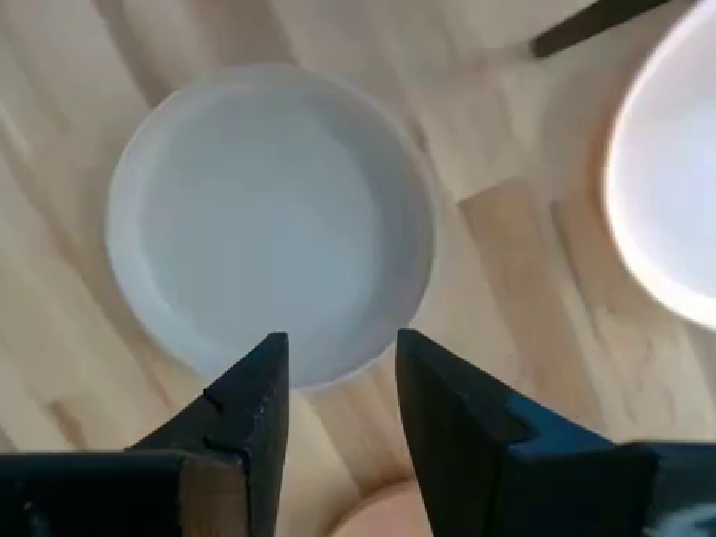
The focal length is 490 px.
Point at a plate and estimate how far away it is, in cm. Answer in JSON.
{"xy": [270, 224], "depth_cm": 28.9}
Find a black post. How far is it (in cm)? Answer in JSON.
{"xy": [588, 23], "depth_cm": 24.0}
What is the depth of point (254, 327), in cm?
30.9
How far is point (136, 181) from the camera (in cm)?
28.8
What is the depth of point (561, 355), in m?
0.291
